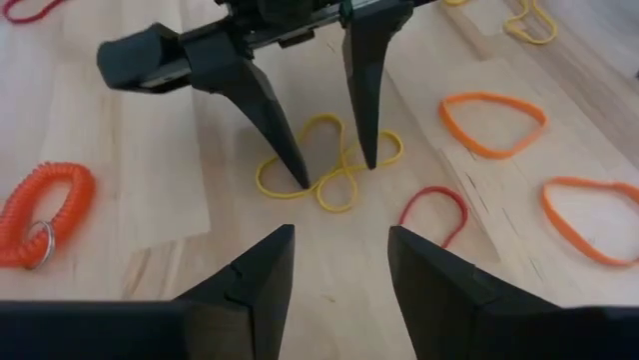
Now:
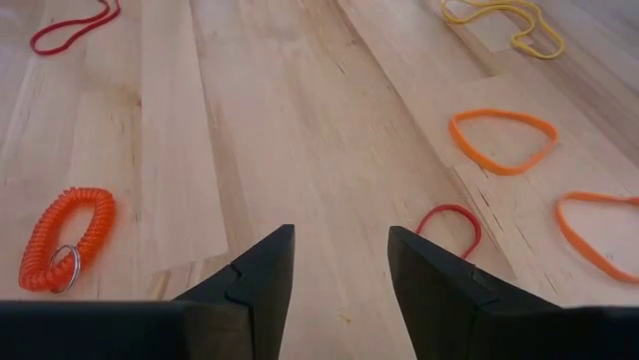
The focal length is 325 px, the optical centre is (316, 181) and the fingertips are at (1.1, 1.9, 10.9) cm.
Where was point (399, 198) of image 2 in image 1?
[387, 179]
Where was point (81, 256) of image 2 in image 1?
[56, 232]
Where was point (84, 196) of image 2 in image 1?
[59, 171]
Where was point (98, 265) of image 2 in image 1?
[74, 241]
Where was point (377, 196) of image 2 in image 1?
[365, 177]
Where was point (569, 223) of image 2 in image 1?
[554, 207]
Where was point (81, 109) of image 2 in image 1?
[58, 81]
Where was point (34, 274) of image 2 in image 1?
[5, 250]
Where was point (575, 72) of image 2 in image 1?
[566, 58]
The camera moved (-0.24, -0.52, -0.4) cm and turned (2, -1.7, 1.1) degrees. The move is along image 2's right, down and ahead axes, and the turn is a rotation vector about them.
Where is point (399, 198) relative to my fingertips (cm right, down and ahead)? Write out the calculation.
In image 1: (387, 179)
Lens distortion: small
With the camera's turn undone = (387, 179) rotated by (-2, 1.7, -1.1) degrees = (397, 189)
Parallax in y = 189 - 198 = -9 px, too small to triangulate
Estimated depth ~ 19.0 cm
Right of the camera = (x - centre x) * depth / focal length = (399 - 316) * 19.0 / 325 = 4.9 cm
Down from the camera = (y - centre y) * depth / focal length = (198 - 181) * 19.0 / 325 = 1.0 cm
Offset = (right, down, depth) - fingertips = (4.9, 1.0, 19.0) - (1.1, 1.9, 10.9) = (3.8, -0.9, 8.1) cm
If I closed now, would that point be between the fingertips? no
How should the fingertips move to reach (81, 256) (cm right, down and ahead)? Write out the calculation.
In image 1: (56, 232)
Lens distortion: small
With the camera's turn undone = (56, 232) rotated by (-2, 1.7, -1.1) degrees = (71, 247)
Parallax in x = 71 - 81 = -10 px
Pixels from centre = 71 - 316 = -245 px
Depth = (focal length * move right - pixels from centre * move ahead) / parallax = (325 * (-0.24) - (-245) * (-0.4)) / (-10) = (-78 - 98) / (-10) = -176 / (-10) = 17.6 cm
Right of the camera ~ -12.9 cm
Down from the camera ~ 4.1 cm
Offset = (right, down, depth) - fingertips = (-12.9, 4.1, 17.6) - (1.1, 1.9, 10.9) = (-14.0, 2.2, 6.7) cm
If I closed now, would that point be between the fingertips? no
